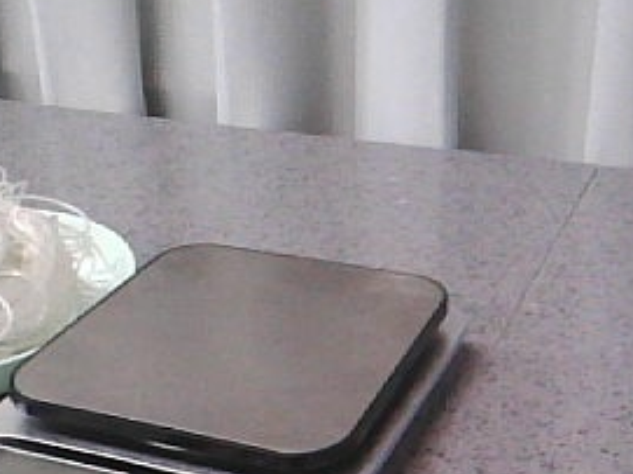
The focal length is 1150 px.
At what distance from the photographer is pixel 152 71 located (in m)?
0.863

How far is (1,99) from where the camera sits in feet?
3.075

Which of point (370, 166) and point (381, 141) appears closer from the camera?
point (370, 166)

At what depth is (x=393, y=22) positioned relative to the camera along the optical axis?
2.483 ft

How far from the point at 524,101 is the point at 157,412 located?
1.433 feet

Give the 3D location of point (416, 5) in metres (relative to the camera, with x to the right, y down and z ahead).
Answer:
(0.064, -0.147, 0.743)

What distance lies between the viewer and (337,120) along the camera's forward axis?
82.3cm

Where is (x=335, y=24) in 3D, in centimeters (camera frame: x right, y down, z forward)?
(1.3, -14.6, 80.7)

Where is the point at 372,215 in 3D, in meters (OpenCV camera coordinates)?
(0.032, -0.012, 0.662)

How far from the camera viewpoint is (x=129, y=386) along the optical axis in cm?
42.3

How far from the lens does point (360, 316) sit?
18.32 inches

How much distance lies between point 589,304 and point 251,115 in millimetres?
345

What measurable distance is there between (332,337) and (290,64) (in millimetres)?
398

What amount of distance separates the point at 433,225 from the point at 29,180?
0.261 metres

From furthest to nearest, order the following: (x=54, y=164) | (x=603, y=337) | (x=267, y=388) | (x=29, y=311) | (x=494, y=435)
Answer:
(x=54, y=164), (x=603, y=337), (x=29, y=311), (x=494, y=435), (x=267, y=388)

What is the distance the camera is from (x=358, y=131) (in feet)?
2.641

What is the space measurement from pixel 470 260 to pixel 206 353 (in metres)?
0.204

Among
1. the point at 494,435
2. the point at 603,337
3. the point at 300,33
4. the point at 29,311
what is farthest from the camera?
the point at 300,33

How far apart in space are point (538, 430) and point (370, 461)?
0.286ft

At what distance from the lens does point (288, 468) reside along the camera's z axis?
0.382m

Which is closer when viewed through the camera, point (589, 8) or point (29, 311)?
point (29, 311)

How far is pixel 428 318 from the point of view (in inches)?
18.18

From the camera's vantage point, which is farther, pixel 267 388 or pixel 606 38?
pixel 606 38
